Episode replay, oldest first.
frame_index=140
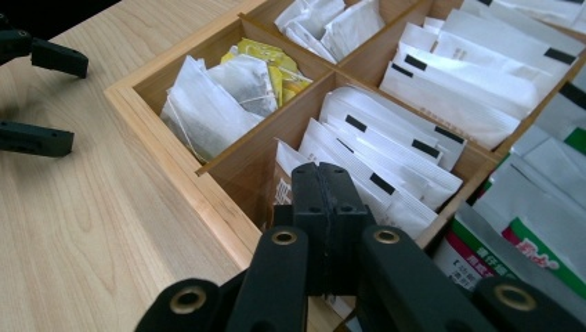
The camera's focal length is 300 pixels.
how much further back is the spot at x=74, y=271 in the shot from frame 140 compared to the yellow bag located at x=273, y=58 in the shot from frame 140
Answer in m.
0.035 m
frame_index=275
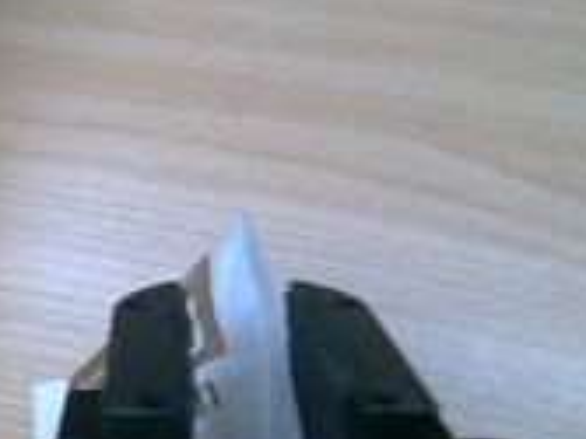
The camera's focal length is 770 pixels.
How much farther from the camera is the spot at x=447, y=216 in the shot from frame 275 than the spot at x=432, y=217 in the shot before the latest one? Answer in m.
0.079 m
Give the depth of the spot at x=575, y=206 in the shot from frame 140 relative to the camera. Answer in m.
0.069 m
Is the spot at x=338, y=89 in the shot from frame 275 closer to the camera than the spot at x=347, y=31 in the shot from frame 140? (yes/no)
no
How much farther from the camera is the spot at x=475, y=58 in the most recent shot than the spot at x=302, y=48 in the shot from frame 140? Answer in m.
0.054 m
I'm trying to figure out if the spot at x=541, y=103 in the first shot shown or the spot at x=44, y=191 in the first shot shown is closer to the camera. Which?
the spot at x=541, y=103 in the first shot shown
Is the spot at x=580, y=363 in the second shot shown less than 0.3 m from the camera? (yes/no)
yes
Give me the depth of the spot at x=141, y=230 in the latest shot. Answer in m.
0.169 m
